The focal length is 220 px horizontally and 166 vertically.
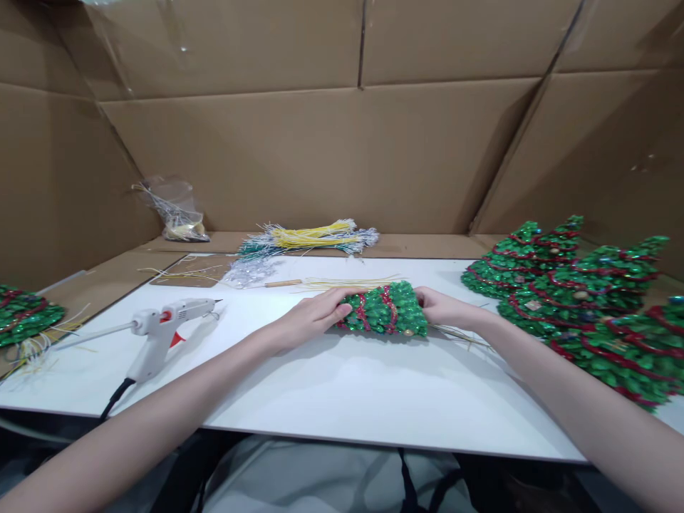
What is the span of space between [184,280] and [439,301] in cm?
47.2

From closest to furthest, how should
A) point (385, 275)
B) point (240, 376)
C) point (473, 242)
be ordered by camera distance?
point (240, 376)
point (385, 275)
point (473, 242)

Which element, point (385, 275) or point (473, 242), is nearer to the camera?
point (385, 275)

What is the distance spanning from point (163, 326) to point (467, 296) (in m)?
0.475

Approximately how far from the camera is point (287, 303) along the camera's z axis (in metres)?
0.393

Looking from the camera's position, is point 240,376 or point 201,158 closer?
point 240,376

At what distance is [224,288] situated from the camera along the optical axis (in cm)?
42.2

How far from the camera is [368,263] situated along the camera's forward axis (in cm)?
52.8

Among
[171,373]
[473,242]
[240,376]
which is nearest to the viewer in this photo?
[240,376]

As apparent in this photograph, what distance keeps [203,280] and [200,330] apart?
15.8cm

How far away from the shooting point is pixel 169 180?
0.580 m

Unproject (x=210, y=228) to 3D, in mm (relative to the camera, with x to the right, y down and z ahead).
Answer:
(-446, -126, 708)

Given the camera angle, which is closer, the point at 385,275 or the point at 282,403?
the point at 282,403

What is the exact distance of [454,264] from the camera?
536 mm

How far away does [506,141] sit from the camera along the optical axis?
21.26 inches

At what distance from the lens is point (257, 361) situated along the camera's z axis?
23.8cm

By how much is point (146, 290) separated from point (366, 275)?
1.457 ft

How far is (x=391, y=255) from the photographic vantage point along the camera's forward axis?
1.857ft

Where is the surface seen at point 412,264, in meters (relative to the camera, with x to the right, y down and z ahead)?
(0.158, 0.024, 0.528)

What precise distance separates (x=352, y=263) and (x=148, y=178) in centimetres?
65.7

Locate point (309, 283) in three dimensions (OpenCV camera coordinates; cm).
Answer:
(-6.7, 7.2, 44.4)

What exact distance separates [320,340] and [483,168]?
0.631 meters

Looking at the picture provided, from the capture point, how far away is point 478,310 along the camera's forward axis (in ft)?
0.922
